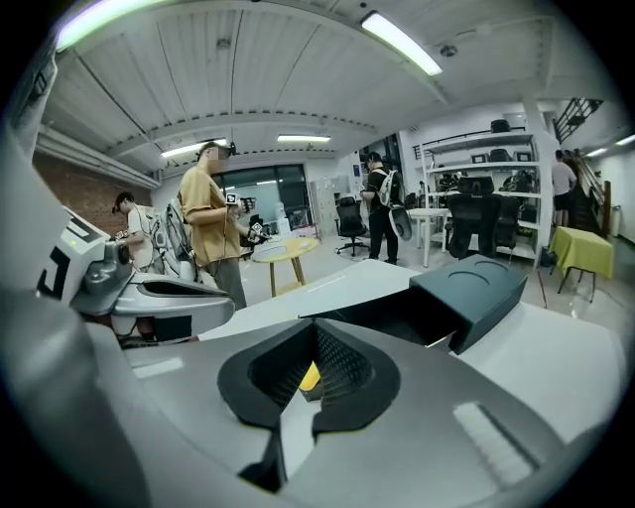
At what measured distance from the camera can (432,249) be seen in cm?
232.3

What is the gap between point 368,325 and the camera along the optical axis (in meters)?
0.26

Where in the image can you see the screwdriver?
(311, 376)

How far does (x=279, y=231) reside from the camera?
166.64 inches

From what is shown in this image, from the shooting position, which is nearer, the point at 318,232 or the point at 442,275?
the point at 442,275

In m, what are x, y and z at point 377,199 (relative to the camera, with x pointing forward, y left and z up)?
(1.830, -0.801, 0.627)

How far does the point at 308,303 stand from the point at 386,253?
2.55m

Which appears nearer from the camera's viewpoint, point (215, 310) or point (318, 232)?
point (215, 310)

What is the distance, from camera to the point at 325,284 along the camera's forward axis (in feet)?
1.48

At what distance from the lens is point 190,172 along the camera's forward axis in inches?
27.20

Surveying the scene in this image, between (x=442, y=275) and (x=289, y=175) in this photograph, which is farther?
(x=289, y=175)

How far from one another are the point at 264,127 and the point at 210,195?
2.80 m

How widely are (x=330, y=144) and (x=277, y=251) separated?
14.307ft

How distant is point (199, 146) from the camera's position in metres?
1.93

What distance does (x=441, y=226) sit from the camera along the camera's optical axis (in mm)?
2754

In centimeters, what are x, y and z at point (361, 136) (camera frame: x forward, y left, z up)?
(352.9, -126.9, 311.9)

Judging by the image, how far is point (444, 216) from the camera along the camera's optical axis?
2.00 metres

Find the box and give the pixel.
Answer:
[466,286]

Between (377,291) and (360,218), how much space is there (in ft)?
9.29
